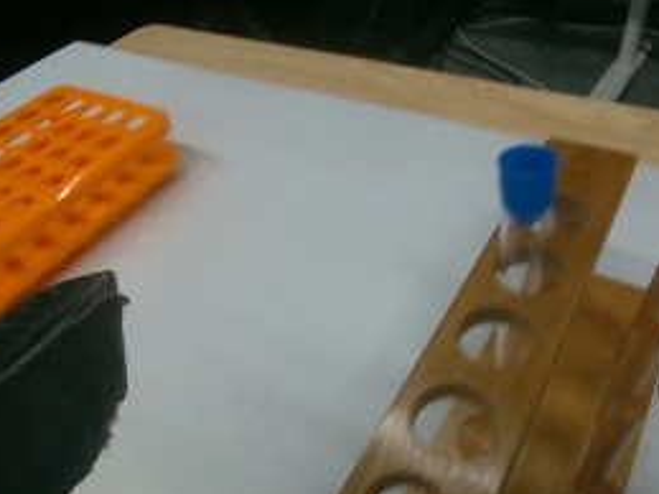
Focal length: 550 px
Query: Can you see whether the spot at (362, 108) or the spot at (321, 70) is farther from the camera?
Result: the spot at (321, 70)
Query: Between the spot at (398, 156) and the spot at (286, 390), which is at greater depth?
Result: the spot at (398, 156)
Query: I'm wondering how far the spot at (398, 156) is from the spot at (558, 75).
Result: 143.8 centimeters
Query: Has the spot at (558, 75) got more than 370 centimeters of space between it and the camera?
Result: no
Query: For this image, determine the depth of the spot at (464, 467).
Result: 13.5 centimeters
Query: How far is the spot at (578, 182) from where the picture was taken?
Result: 20.4 centimeters
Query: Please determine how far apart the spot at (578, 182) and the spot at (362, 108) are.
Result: 24.7 centimeters
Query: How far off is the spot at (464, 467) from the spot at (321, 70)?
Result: 44.8 centimeters
